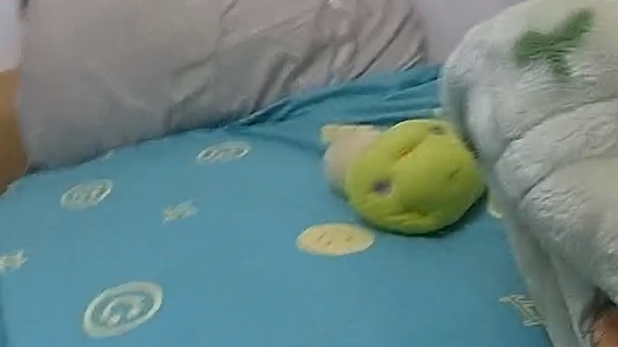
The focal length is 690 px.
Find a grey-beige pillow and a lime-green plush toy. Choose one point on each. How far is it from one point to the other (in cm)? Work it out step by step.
Grey-beige pillow: pixel (215, 51), depth ≈ 107.8 cm
Lime-green plush toy: pixel (410, 176), depth ≈ 63.9 cm
Gap in the image plane ≈ 32.6 cm
Depth gap = 107.8 - 63.9 = 43.9 cm
Straight-line distance = √(gap in the image plane² + depth gap²) = √(32.6² + 43.9²) = 54.7 cm
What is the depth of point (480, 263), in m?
0.581
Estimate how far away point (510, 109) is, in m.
0.333
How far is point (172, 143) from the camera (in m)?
1.074
